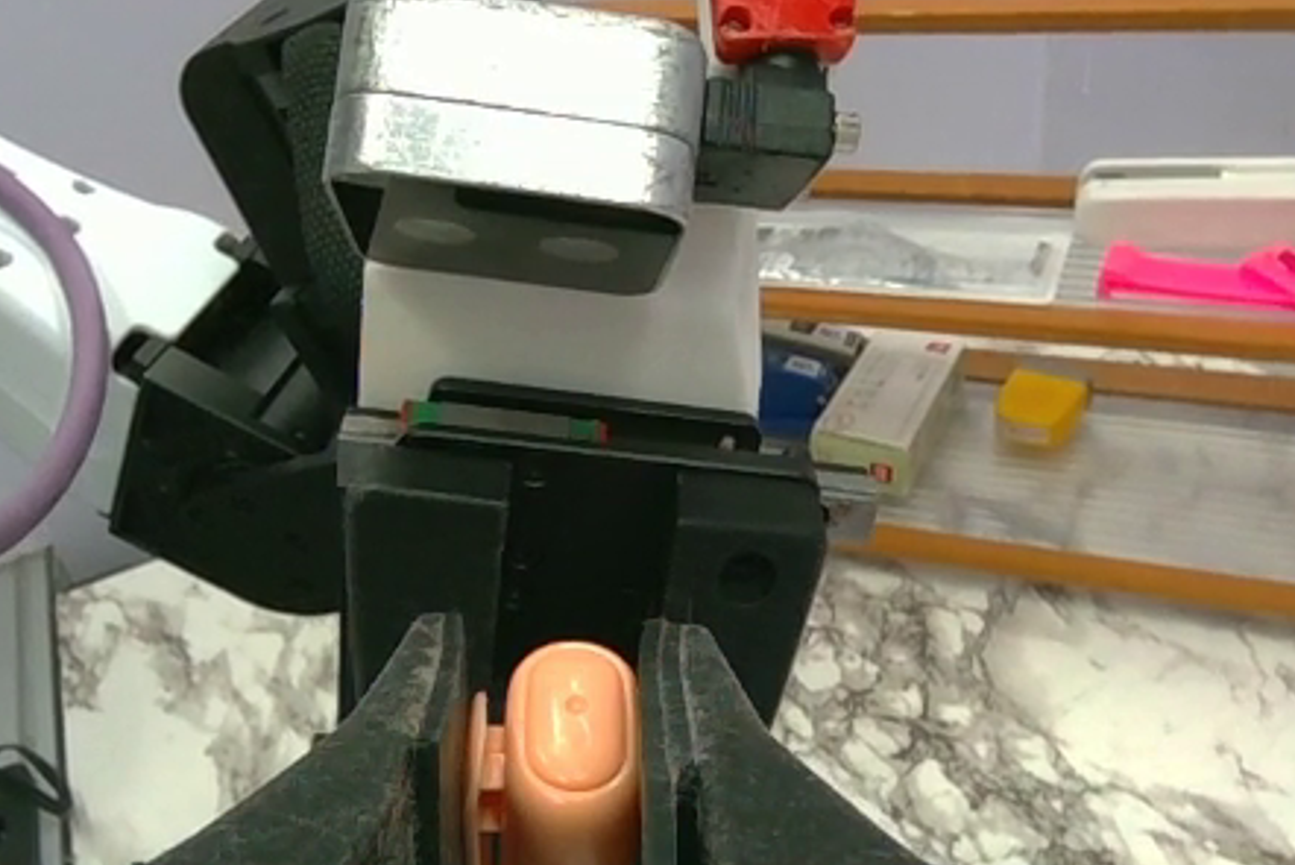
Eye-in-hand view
Is the width of the silver block at (520, 107) over 0.7 inches?
Yes
The silver block at (520, 107) remains still. In the picture, must the pen cap at (561, 845) travel down or up to get to it?
Up
